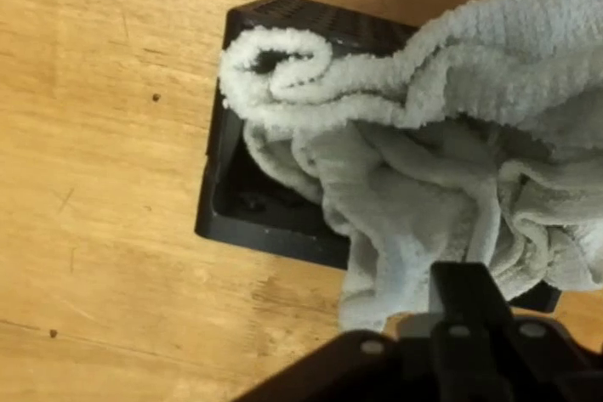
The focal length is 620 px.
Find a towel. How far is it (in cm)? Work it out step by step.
Pixel: (480, 148)
Edges: (464, 4), (511, 296)
Size in pixels = √((511 − 464)² + (296 − 4)²) = 296 px
Physical size ≈ 9.7 cm
Distance from the camera = focal length × physical size ÷ size in pixels = 620 × 9.7 ÷ 296 = 20.3 cm
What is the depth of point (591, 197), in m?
0.19
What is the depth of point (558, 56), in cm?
17.5
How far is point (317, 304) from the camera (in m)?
0.38
